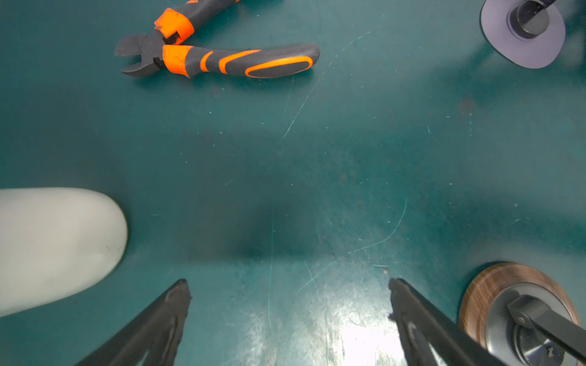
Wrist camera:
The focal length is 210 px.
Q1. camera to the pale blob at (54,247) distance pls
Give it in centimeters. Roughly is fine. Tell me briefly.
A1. Looks like 10 centimetres.

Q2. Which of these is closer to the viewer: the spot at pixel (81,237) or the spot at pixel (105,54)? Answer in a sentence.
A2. The spot at pixel (81,237) is closer to the camera.

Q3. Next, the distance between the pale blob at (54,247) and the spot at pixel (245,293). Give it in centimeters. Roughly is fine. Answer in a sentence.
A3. That's roughly 11 centimetres.

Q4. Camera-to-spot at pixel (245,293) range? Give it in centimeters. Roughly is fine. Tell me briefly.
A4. 15 centimetres or so.

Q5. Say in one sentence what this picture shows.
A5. A pair of orange and black cutting pliers, a smooth white rounded object and two round bases lie on a scratched dark green surface, with two dark gripper fingers reaching in from the bottom edge.

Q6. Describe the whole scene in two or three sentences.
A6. The camera looks down on a dark green, scratched surface with a bright reflection near the bottom. Orange and black cutting pliers lie at the top left, a smooth white rounded object enters from the left edge, a round pale purple base with a dark stem is at the top right, and a round wood-rimmed base with a metal centre and a dark arm is at the bottom right. Two dark gripper fingers reach in from the bottom edge with nothing held between them.

